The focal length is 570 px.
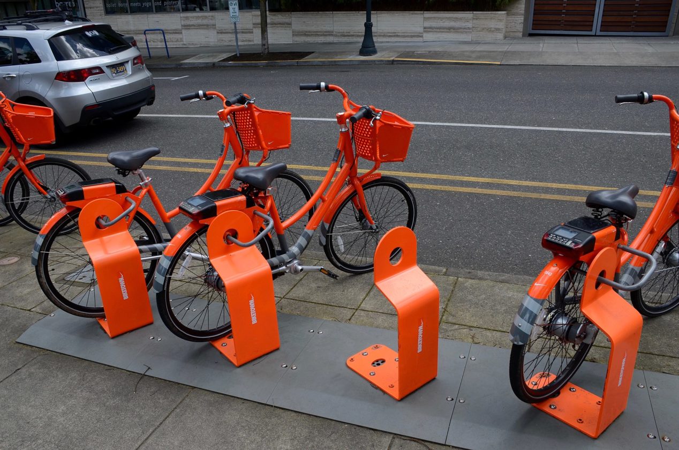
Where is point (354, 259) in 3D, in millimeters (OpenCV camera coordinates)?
(127, 284, 4719)

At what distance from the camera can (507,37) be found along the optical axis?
715 inches

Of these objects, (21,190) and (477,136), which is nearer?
(21,190)

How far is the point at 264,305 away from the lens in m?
3.43

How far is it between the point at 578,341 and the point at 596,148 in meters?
5.13

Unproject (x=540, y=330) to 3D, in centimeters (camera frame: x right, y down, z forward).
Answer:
(100, 53, 281)

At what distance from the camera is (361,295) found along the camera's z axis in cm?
422

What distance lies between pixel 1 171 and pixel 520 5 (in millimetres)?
16440

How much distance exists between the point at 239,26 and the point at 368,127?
17.9 meters

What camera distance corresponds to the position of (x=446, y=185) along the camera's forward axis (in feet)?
20.9

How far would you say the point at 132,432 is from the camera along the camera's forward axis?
298cm

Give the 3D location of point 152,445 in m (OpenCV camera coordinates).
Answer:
(-0.95, 1.13, 2.89)

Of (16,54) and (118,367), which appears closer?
(118,367)

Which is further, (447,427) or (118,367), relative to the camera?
(118,367)

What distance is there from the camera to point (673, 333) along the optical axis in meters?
3.61

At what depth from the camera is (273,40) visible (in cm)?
1994

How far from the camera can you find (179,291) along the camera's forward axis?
4.36 metres

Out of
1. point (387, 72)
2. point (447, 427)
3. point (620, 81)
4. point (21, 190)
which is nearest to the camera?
point (447, 427)

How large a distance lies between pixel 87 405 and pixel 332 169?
2196 mm

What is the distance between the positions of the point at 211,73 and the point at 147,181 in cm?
1196

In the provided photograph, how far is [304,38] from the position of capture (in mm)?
19547

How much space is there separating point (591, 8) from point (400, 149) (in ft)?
54.6

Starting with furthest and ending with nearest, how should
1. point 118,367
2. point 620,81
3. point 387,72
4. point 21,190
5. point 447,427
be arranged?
point 387,72
point 620,81
point 21,190
point 118,367
point 447,427
